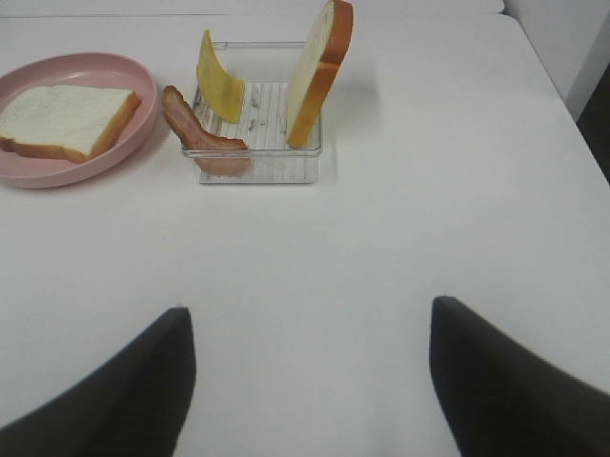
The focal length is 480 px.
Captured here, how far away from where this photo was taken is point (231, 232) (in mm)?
435

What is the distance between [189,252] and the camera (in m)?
0.422

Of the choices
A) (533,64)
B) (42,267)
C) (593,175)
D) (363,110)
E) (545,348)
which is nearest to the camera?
(545,348)

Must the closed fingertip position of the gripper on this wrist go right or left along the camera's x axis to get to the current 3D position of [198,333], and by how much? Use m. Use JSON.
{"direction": "left", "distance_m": 0.083}

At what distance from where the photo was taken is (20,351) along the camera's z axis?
36.7cm

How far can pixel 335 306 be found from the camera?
0.384m

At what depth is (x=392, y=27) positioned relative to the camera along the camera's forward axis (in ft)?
2.132

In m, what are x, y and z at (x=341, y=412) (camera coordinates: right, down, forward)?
(0.025, 0.139, 0.331)

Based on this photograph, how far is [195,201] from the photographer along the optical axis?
1.511 ft

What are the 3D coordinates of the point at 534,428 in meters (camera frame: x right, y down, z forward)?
(0.034, 0.033, 0.072)

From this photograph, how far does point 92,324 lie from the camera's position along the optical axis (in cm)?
38.0

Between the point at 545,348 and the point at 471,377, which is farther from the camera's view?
the point at 545,348

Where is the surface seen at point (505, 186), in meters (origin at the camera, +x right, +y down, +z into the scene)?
(0.193, -0.025, 0.462)

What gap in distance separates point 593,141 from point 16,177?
60.8 cm

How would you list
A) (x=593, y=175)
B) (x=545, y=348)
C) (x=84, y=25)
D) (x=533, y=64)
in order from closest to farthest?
1. (x=545, y=348)
2. (x=593, y=175)
3. (x=533, y=64)
4. (x=84, y=25)

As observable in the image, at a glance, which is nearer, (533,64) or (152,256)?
(152,256)

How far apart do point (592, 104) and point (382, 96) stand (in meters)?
0.227

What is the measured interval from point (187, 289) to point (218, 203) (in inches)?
3.78

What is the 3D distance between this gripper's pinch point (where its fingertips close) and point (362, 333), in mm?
259

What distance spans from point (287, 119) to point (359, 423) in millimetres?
329

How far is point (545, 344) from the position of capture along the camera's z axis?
1.180 feet

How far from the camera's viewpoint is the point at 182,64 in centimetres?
60.7

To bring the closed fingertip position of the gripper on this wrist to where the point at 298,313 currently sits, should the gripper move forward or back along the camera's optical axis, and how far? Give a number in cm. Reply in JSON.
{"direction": "forward", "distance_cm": 26.0}

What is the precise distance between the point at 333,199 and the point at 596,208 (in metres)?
0.241

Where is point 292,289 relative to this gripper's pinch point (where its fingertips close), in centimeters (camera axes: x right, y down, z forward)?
(-1.1, 3.4, 27.4)

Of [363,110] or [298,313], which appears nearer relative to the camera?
[298,313]

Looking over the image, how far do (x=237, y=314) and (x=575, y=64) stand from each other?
43.8 cm
